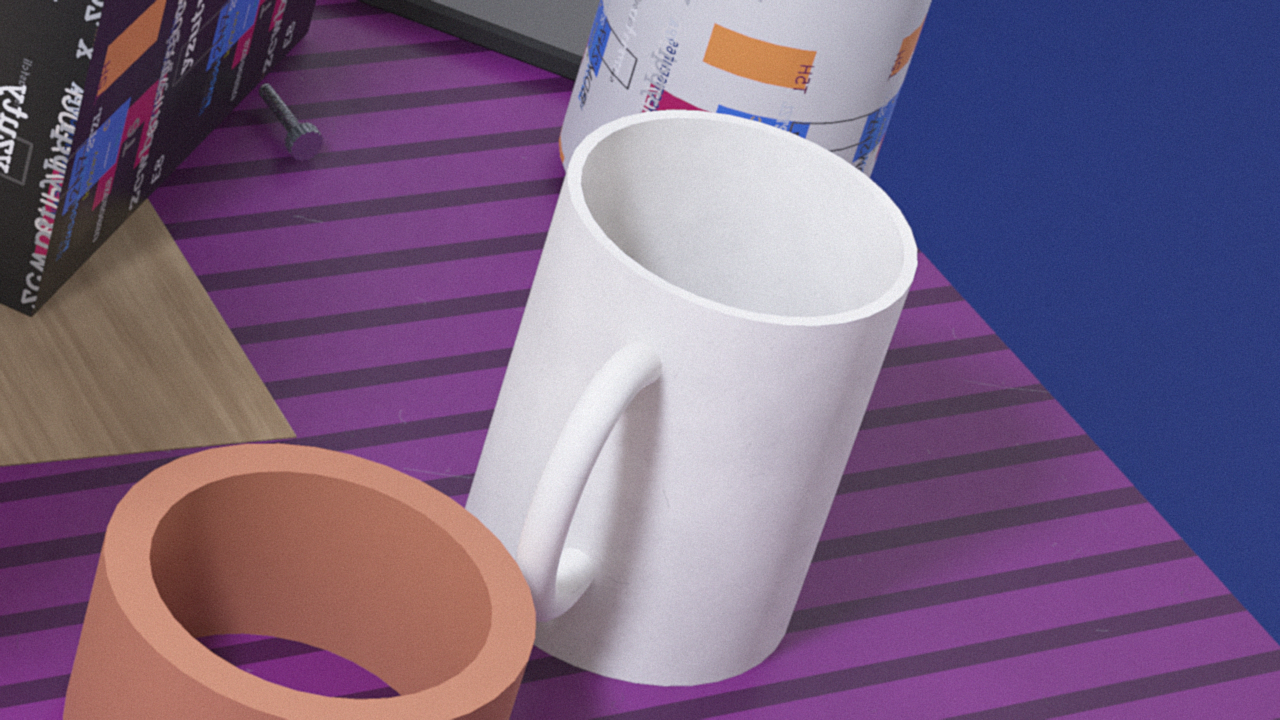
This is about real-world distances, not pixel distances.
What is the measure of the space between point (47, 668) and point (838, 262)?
0.688 ft

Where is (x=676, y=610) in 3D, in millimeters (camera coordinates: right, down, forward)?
(8, 58, 1060)

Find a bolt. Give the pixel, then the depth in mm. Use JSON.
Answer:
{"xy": [298, 134], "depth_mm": 1206}

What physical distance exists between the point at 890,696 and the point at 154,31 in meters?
0.242

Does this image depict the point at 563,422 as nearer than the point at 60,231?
Yes

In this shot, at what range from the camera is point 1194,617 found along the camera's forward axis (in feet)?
3.776

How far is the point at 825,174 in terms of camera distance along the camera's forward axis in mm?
1076

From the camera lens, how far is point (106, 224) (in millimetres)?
1151

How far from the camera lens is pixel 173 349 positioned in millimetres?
1129

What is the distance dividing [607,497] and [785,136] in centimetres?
9.9

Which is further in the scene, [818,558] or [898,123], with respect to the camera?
[898,123]

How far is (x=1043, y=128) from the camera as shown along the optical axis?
304.1cm

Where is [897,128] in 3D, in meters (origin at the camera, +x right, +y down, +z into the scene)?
(0.168, -0.151, 2.993)

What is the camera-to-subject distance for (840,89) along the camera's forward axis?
1.187 m

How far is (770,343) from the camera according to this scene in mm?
1016

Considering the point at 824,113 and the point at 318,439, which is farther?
the point at 824,113

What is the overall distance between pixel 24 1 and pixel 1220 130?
2.093m

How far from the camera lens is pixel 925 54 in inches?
121.23
